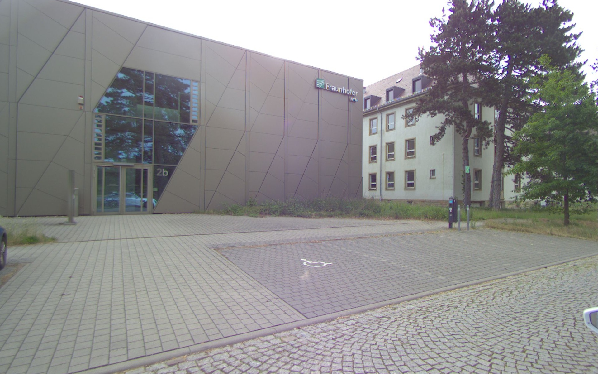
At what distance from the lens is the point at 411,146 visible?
36.9 m

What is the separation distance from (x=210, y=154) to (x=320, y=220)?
7865mm

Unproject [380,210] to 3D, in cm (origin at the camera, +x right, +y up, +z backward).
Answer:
(470, -121, -1829)

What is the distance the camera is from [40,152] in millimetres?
14127

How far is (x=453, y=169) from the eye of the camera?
30420 mm

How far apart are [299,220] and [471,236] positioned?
7.15 metres

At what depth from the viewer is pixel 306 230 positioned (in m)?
11.6

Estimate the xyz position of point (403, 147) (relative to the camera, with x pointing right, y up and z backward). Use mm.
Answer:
(11754, 4564, -35325)

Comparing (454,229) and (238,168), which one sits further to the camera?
(238,168)

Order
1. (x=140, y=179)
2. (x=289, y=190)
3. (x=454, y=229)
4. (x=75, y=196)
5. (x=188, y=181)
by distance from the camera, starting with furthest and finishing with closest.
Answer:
(x=289, y=190), (x=188, y=181), (x=140, y=179), (x=75, y=196), (x=454, y=229)

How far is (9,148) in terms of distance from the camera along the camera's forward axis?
44.5 ft

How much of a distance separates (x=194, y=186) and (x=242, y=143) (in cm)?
390

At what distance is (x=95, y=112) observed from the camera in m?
15.2

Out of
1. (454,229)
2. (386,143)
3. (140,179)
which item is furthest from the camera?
(386,143)

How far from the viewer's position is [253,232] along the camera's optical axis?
1080 cm

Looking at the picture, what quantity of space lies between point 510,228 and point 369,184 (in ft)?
87.0

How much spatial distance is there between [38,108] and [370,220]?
1648 cm

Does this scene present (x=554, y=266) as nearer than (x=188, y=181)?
Yes

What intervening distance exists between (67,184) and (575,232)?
20206 millimetres

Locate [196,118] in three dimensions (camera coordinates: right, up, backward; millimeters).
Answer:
(-6042, 3931, -17742)

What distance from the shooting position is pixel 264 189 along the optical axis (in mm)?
19928

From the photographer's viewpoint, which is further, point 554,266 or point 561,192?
point 561,192

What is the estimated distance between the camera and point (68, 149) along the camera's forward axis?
14.6 meters
